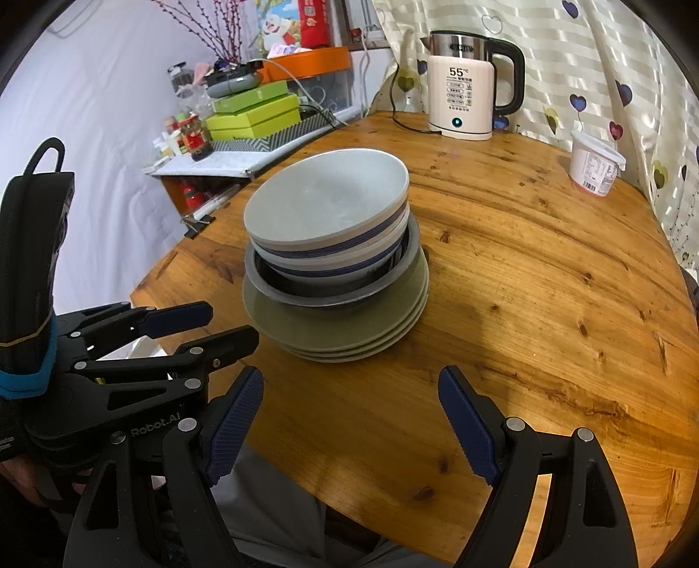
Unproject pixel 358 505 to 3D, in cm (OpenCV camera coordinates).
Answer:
(0.6, 13.0, 13.0)

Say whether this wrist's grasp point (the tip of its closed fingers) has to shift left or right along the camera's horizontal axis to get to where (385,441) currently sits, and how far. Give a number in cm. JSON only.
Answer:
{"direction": "right", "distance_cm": 2.3}

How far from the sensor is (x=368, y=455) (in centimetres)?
15.1

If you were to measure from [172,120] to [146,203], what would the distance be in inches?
14.16

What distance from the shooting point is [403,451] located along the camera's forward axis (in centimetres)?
14.9

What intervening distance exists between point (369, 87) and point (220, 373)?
2.810 ft

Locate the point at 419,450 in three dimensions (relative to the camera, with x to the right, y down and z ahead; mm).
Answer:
(45, 98, 148)

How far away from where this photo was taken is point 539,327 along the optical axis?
0.184 meters

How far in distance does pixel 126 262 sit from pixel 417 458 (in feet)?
4.050

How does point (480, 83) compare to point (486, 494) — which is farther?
point (480, 83)

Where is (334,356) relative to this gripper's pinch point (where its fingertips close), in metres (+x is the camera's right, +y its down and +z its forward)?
(-0.010, 0.002, 0.044)

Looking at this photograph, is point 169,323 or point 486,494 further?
point 169,323

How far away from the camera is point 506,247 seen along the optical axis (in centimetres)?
24.3

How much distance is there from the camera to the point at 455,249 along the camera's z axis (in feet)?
0.821

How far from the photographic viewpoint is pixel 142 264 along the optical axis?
91.3 cm

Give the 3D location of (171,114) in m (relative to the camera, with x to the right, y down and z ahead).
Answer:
(-0.721, -0.742, 0.724)

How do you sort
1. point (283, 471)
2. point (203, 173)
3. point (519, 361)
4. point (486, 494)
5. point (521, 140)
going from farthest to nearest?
point (203, 173) → point (521, 140) → point (519, 361) → point (283, 471) → point (486, 494)

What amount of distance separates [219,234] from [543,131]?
72.9 centimetres

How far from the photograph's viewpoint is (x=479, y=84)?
34.1 cm

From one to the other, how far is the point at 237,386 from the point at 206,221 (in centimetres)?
35.4

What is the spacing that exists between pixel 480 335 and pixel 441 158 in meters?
0.325

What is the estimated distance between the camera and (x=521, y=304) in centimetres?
20.0

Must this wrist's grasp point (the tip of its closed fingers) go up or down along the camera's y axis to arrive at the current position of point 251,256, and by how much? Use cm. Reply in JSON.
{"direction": "up", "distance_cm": 6.6}

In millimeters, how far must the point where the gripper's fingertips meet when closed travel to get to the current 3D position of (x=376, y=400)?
59

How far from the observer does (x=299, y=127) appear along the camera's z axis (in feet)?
1.752

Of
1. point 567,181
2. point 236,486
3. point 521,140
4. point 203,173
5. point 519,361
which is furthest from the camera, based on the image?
point 203,173

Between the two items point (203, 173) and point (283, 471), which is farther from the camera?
point (203, 173)
